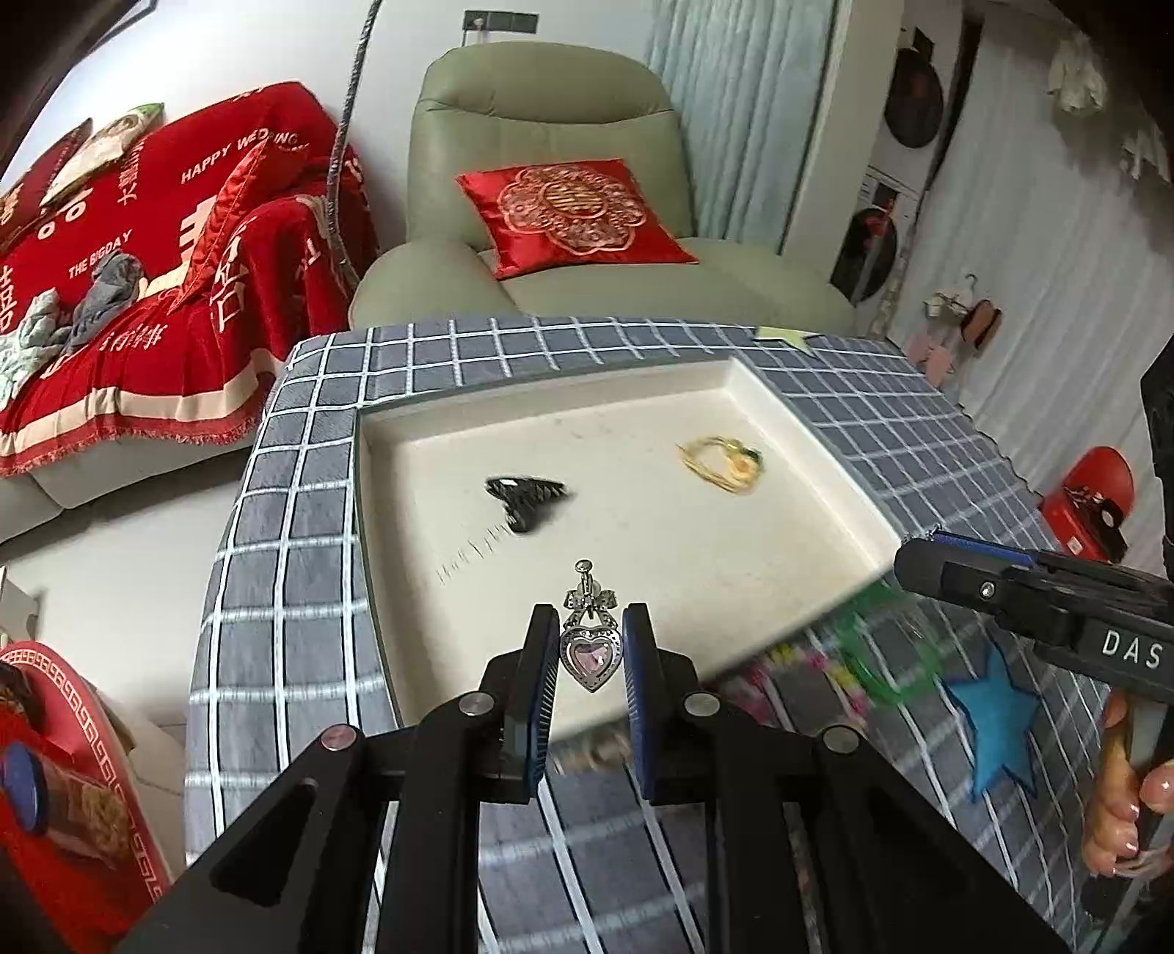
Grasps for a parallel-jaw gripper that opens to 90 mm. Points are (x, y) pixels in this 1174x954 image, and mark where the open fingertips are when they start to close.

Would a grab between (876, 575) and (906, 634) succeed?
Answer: No

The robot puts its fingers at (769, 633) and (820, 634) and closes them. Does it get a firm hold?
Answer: No

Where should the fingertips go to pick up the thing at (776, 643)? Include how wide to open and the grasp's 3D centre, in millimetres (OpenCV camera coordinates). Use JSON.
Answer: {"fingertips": [[800, 605], [824, 642]], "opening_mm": 25, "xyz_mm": [119, 65, 218]}

